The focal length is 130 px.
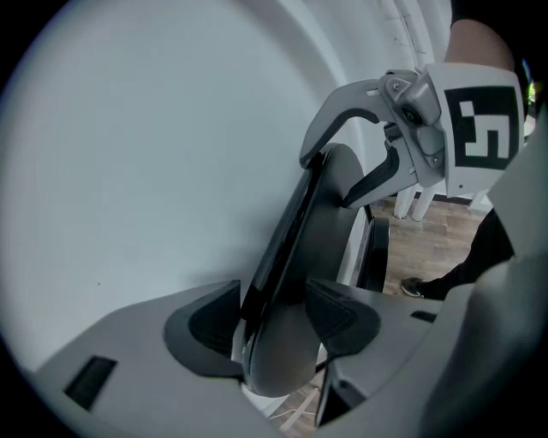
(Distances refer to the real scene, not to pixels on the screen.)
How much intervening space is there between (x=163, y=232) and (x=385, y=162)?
200mm

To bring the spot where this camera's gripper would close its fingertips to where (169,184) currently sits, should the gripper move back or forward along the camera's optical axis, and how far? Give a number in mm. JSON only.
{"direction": "back", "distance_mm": 48}

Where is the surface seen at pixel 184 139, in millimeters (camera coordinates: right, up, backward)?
(-56, 49, -63)

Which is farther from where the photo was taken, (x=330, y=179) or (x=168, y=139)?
(x=330, y=179)

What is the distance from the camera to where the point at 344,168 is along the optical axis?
0.15 metres

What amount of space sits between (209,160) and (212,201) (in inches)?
1.11

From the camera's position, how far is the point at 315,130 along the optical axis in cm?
11.3

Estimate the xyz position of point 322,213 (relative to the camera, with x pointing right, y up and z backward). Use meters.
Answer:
(0.045, 0.005, -0.120)

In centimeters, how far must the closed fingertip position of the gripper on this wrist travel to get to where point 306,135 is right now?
14.7

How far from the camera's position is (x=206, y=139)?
0.238 ft

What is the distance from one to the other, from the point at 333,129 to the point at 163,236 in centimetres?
16.6

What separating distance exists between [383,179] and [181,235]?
18.4 centimetres

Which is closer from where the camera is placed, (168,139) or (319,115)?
(168,139)

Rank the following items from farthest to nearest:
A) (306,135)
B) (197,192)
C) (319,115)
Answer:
(306,135)
(319,115)
(197,192)

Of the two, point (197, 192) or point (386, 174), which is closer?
point (197, 192)

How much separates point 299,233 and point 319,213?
1.27 inches

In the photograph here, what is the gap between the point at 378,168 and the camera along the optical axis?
0.382 feet

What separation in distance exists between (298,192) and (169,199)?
0.10m

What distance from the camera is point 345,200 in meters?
0.14

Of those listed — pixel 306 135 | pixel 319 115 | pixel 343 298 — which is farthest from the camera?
pixel 306 135

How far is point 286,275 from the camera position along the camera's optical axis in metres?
0.09

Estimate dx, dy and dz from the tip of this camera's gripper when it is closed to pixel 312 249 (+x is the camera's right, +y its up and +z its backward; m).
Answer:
(0.025, 0.026, -0.001)

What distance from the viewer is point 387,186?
0.11m

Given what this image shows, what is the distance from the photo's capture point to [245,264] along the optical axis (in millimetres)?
111

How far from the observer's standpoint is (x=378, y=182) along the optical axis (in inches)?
4.49

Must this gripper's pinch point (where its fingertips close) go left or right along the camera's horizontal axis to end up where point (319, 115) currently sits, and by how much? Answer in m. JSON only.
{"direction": "right", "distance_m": 0.036}

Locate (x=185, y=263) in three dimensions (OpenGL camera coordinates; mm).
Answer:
(-59, -29, -72)
